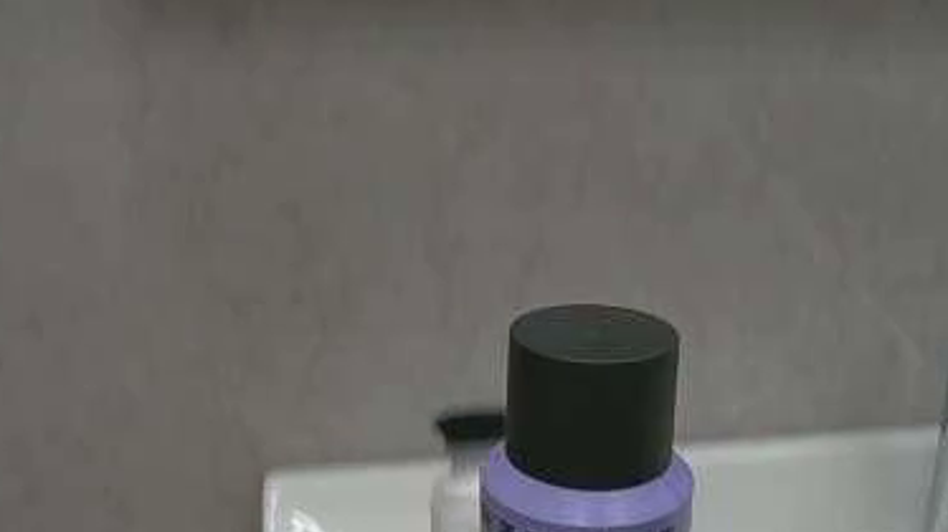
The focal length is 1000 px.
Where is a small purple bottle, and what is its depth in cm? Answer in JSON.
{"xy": [589, 485], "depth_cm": 18.5}
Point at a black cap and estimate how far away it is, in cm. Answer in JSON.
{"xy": [589, 368], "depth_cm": 17.8}
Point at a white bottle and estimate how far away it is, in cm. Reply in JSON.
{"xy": [470, 434], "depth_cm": 37.3}
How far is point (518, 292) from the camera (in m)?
0.55
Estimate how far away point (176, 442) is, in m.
0.54
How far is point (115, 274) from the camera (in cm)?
51.1
